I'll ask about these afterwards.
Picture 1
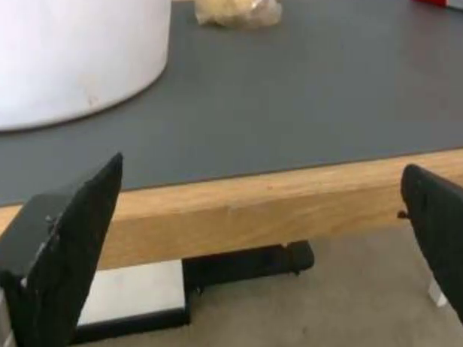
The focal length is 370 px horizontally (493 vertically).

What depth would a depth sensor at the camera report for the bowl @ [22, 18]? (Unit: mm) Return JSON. {"answer_mm": 204}
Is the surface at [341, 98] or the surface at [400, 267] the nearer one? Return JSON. {"answer": "surface at [341, 98]"}
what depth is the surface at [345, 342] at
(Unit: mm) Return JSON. {"answer_mm": 1096}
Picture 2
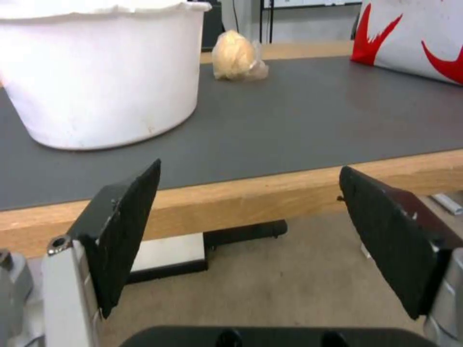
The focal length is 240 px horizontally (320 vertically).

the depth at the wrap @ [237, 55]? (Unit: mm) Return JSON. {"answer_mm": 388}
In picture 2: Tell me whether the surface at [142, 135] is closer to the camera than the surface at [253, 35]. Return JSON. {"answer": true}
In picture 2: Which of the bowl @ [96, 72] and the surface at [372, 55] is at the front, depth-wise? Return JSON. {"answer": "bowl @ [96, 72]"}
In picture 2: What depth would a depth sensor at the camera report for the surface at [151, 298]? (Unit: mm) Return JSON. {"answer_mm": 1053}
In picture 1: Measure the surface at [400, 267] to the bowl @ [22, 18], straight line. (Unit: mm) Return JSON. {"answer_mm": 1373}
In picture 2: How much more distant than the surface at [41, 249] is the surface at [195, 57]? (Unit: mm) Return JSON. {"answer_mm": 90}
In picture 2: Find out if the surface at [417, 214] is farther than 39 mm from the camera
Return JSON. {"answer": true}
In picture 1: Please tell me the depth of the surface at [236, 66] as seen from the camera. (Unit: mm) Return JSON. {"answer_mm": 328}
